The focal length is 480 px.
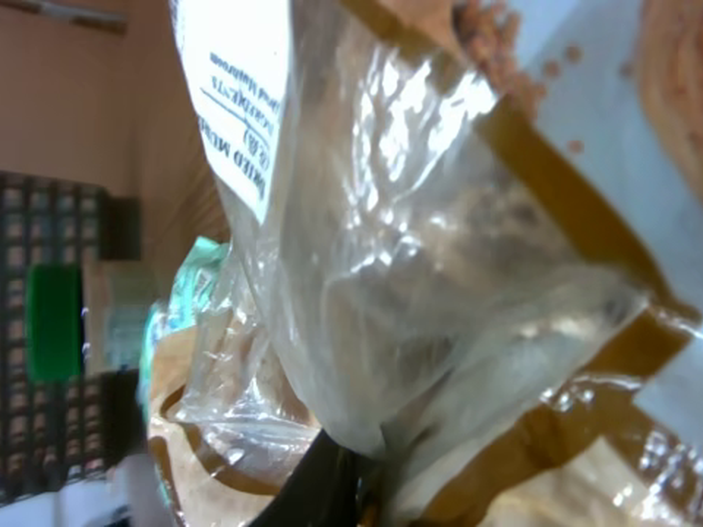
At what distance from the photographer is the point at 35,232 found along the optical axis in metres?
0.535

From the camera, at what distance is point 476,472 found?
69 millimetres

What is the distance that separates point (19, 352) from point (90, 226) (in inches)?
5.89

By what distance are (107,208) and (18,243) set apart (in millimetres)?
95

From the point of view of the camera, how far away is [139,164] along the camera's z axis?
1.718 feet

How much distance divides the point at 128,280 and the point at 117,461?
0.416 m

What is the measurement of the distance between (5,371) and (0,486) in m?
0.124

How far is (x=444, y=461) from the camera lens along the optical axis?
70 millimetres

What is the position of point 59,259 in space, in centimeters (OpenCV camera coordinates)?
(-31.8, -0.4, 54.8)

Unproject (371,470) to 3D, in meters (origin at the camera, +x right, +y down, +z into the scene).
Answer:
(0.004, 0.035, 0.080)

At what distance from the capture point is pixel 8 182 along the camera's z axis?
0.521 metres

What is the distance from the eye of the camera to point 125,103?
0.650 m

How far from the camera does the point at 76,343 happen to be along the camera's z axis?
0.876 ft

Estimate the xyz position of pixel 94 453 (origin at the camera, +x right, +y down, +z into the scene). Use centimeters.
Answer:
(-29.7, 22.0, 57.7)

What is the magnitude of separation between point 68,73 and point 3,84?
9.7 centimetres

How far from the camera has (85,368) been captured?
27.7cm

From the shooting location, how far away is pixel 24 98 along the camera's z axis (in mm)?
845

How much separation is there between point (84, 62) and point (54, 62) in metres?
0.045
